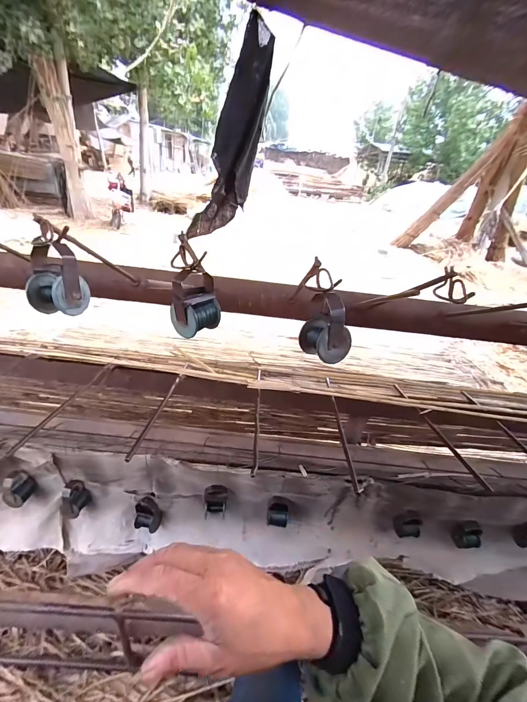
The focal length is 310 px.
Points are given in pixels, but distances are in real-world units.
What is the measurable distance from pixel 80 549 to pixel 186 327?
720mm

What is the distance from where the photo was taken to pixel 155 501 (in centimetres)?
71.6

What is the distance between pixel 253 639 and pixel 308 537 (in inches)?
24.58

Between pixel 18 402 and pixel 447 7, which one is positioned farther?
pixel 447 7

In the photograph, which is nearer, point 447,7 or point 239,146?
point 447,7

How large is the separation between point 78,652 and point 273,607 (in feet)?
3.55

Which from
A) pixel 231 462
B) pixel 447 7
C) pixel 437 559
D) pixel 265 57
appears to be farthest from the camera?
pixel 265 57

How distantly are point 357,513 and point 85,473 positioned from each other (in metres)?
0.63

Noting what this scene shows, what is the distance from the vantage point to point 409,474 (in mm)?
678

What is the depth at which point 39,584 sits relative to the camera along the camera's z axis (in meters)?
1.00

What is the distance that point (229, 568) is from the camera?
0.811 ft

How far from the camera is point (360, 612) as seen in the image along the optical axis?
10.12 inches

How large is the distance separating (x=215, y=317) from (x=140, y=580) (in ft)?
0.86

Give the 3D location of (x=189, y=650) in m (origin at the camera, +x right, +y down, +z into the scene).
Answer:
(-0.052, 0.210, 0.219)

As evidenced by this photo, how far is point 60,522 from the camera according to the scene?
75.2 cm

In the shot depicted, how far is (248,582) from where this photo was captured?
24.4 centimetres

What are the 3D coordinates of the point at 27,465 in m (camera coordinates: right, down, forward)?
(-0.523, 0.254, 0.695)

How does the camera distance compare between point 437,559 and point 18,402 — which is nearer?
point 437,559

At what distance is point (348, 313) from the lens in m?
0.67

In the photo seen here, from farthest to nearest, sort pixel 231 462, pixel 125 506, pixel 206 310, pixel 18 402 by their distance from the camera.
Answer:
pixel 18 402 > pixel 125 506 > pixel 231 462 > pixel 206 310

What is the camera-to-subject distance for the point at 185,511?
0.73m

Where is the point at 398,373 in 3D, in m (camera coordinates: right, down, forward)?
(1.117, 0.184, 2.585)

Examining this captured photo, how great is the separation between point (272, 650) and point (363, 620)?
0.08 m
